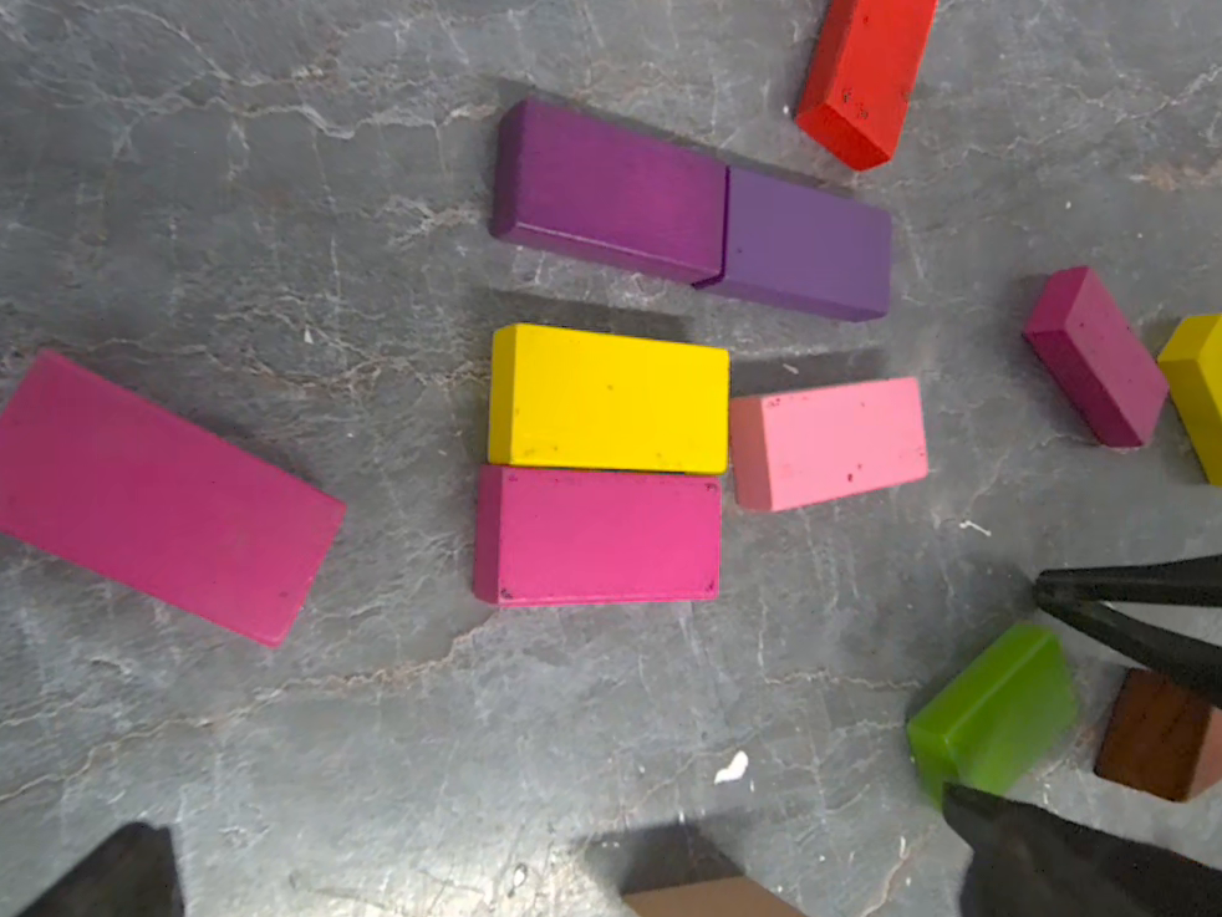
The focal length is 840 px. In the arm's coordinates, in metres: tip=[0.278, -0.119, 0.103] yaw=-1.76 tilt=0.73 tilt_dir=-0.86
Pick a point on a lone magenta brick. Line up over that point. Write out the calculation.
Lone magenta brick: at (151, 497)
Spot straight below the gripper: (348, 670)
Offset right in the image ≈ -0.040 m
Offset up in the image ≈ 0.036 m
Image right, in the arm's axes = (cos(yaw), sin(yaw)) = (cos(-1.76), sin(-1.76)) = (-0.188, -0.982)
Image up, in the arm's axes = (-sin(yaw), cos(yaw)) = (0.982, -0.188)
Move = offset right × image right + offset up × image up = -0.040 × (-0.188, -0.982) + 0.036 × (0.982, -0.188) = (0.043, 0.033) m
Target = tip + move = (0.278, -0.119) + (0.043, 0.033) = (0.321, -0.086) m
Length of the move = √(0.043² + 0.033²) = 0.054 m
Lined up to begin with (within 0.02 m)? 0.054 ≥ 0.02, so no
